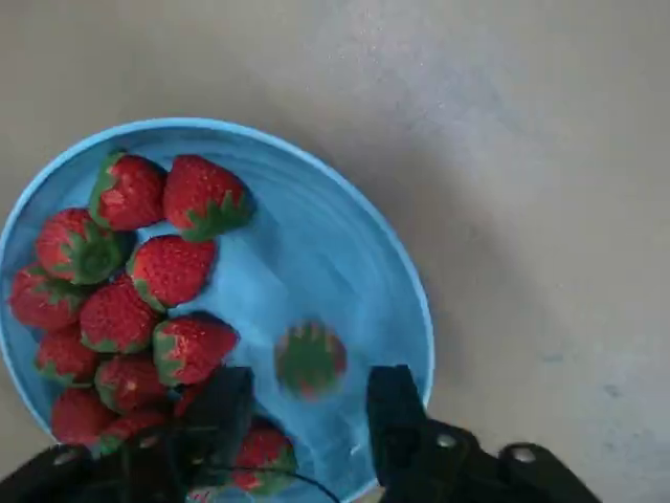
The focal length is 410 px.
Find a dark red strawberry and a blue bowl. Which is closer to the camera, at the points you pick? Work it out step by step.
Dark red strawberry: pixel (207, 201), depth ≈ 15.3 cm
Blue bowl: pixel (319, 256), depth ≈ 18.0 cm
Compare the depths: 15.3 < 18.0
Closer: dark red strawberry
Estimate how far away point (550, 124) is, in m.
0.160
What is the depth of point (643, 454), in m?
0.200
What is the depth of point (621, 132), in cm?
15.8
